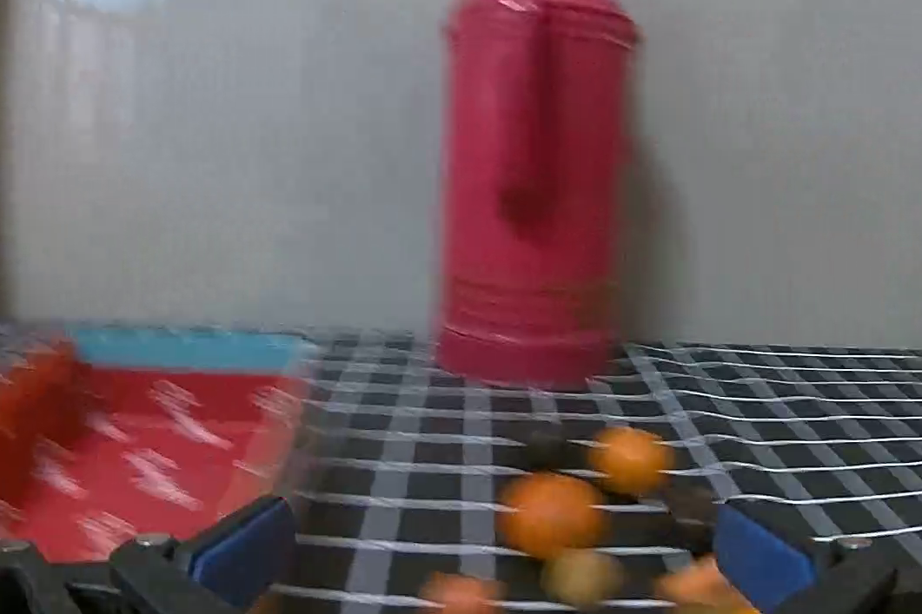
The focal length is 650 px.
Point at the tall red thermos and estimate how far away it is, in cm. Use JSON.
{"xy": [537, 169], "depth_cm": 42.0}
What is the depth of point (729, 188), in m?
0.595
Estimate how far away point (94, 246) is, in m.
0.575
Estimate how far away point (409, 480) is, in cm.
34.0
